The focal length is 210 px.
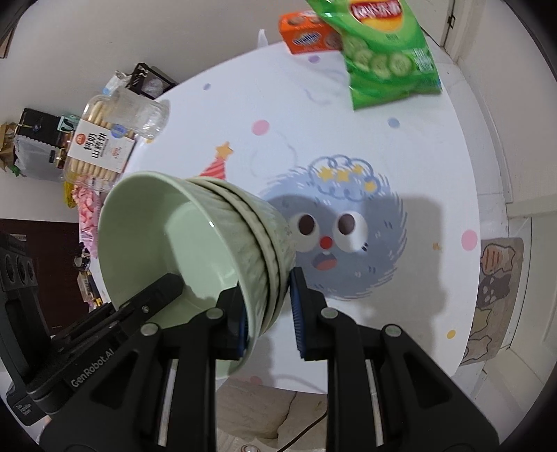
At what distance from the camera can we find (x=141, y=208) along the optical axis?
12.0 centimetres

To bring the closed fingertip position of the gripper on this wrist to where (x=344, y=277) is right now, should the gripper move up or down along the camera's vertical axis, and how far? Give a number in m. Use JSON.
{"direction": "down", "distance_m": 0.029}

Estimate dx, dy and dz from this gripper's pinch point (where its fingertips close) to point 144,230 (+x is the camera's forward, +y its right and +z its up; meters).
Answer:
(0.001, -0.088, 0.028)

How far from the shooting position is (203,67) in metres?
0.891

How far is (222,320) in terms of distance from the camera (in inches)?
2.86

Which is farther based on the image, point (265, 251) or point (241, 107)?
point (241, 107)

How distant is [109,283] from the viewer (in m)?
0.109

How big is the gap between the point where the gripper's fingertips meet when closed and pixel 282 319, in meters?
0.144

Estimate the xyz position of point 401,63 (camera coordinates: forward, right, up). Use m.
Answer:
(0.146, 0.137, 0.161)

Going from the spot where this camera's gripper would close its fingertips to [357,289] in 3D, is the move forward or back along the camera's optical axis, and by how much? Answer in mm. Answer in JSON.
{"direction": "forward", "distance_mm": 83}

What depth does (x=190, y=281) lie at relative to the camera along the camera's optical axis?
0.471ft

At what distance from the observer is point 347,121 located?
0.734 ft

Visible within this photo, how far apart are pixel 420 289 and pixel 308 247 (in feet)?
0.463

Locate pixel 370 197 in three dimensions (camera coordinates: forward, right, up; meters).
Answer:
(0.212, 0.109, 0.022)

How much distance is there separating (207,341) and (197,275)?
8.6 centimetres

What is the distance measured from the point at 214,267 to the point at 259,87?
265 mm

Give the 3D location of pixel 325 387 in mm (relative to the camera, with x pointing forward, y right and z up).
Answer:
(213, 75, -228)

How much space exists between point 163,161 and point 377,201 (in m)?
0.343

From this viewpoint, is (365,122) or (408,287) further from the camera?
(365,122)

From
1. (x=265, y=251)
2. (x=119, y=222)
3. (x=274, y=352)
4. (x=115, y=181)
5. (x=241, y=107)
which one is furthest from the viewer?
(x=115, y=181)

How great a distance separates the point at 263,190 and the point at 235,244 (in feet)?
0.632

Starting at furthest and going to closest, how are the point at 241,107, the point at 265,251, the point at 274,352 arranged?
the point at 241,107 → the point at 274,352 → the point at 265,251

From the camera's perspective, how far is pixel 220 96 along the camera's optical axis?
0.299 m

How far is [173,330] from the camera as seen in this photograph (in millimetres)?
68

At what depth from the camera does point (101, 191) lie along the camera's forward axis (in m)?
0.445

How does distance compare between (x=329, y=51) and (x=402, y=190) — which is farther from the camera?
(x=329, y=51)

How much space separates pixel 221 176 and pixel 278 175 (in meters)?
0.083
